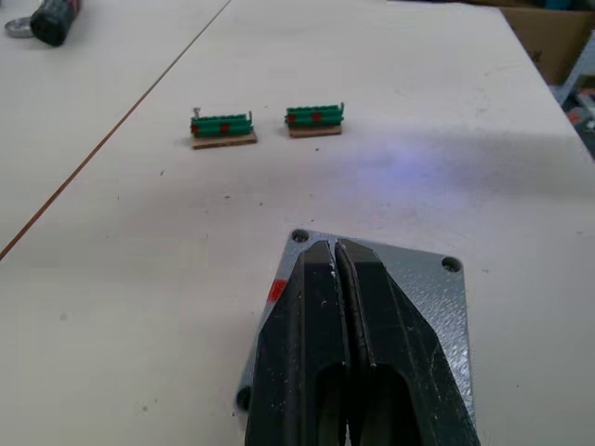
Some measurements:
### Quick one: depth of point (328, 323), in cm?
Approx. 6.4 cm.

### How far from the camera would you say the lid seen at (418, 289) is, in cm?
Approx. 13.2 cm.

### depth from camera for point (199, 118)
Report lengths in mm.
Approx. 287 mm.

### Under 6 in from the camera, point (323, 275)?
Yes.

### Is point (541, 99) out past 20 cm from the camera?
Yes.

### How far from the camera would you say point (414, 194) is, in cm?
Approx. 26.0 cm.

